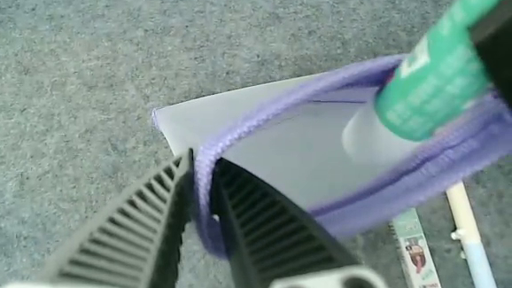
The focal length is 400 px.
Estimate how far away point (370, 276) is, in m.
0.07
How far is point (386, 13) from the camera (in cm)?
34.6
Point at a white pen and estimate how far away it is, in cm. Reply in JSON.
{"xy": [472, 247], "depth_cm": 26.4}
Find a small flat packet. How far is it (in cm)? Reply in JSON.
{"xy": [415, 269], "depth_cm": 25.8}
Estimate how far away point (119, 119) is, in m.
0.32
